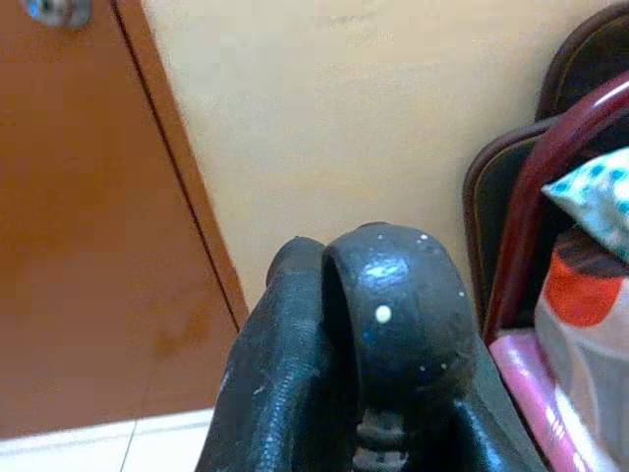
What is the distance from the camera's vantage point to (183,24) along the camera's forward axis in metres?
0.51

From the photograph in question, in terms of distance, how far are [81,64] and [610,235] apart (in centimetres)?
67.9

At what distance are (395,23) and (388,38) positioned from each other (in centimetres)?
2.0

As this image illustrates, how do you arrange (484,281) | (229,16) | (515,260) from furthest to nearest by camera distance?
(484,281), (515,260), (229,16)

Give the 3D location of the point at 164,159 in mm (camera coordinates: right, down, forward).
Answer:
(-234, -106, 618)

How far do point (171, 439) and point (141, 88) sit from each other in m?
0.80

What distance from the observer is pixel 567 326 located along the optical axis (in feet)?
1.73

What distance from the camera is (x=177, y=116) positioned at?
57.9 cm

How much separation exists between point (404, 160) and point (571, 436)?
0.44 metres

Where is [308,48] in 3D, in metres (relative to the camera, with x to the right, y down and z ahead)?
(-0.012, -0.240, 0.539)

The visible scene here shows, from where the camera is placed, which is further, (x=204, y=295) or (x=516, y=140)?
(x=204, y=295)

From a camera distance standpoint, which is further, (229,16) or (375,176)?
(375,176)

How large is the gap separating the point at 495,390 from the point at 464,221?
0.66 meters

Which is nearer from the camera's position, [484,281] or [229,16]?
[229,16]

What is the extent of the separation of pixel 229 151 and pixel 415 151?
0.29 m

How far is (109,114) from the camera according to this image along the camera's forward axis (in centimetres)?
57.0

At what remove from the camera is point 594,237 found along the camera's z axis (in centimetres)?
48.5

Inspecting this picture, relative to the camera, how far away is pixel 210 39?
1.728 ft

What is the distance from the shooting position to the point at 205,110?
0.58m

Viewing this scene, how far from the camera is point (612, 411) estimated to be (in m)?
0.46

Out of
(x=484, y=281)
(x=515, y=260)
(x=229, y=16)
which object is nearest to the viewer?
(x=229, y=16)

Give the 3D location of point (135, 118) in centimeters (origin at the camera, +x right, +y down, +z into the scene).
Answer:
(-26.0, -15.8, 57.7)

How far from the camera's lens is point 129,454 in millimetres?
930
